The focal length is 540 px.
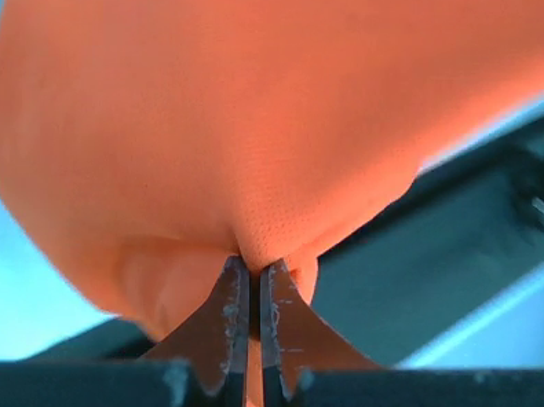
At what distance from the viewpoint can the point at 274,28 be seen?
0.164 m

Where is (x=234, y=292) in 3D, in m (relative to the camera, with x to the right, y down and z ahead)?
(-0.008, 0.018, 0.111)

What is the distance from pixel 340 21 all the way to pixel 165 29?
0.181 feet

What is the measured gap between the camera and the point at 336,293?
1.350 feet

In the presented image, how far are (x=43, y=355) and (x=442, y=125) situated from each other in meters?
0.272

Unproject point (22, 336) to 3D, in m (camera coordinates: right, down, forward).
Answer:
(-0.146, 0.078, 0.312)

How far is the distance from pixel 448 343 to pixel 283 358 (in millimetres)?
439

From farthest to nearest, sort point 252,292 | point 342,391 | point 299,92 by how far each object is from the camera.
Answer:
1. point 299,92
2. point 252,292
3. point 342,391

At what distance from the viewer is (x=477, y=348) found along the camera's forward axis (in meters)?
0.502

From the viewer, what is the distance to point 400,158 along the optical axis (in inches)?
5.97

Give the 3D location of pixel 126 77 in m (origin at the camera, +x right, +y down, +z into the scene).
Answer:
(-0.046, -0.040, 0.169)

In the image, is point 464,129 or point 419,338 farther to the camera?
point 419,338

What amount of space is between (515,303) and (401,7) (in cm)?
42.7

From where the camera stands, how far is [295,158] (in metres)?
0.143

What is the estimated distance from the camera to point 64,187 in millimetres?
180

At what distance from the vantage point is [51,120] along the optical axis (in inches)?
7.26

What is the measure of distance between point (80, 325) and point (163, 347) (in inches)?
10.47

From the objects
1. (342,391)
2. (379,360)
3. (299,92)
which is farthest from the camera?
(379,360)

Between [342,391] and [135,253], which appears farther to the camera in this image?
[135,253]

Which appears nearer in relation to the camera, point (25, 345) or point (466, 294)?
point (25, 345)

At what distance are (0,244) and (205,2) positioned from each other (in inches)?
8.02

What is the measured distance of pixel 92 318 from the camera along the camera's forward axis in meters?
0.329

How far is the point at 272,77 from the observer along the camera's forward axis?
156mm
